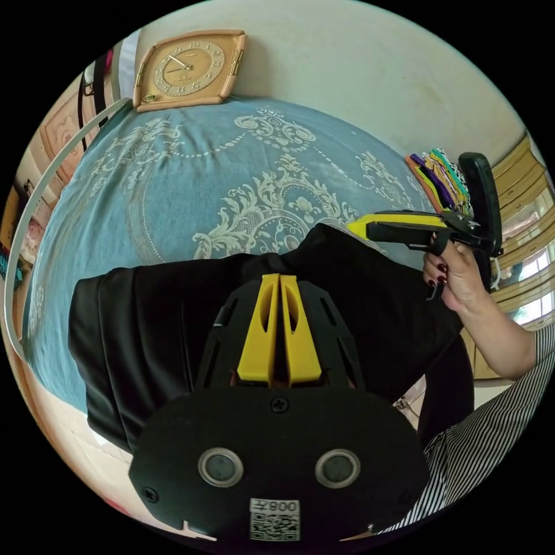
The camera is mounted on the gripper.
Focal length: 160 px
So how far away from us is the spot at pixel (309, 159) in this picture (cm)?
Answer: 44 cm
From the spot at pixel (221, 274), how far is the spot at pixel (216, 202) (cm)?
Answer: 19 cm
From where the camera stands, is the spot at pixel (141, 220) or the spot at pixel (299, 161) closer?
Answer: the spot at pixel (141, 220)
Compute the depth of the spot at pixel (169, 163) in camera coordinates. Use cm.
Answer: 30 cm
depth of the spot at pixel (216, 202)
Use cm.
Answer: 31 cm
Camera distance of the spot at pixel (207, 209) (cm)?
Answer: 30 cm
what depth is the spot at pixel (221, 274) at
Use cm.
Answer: 23 cm
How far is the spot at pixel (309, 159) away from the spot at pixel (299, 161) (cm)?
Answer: 4 cm
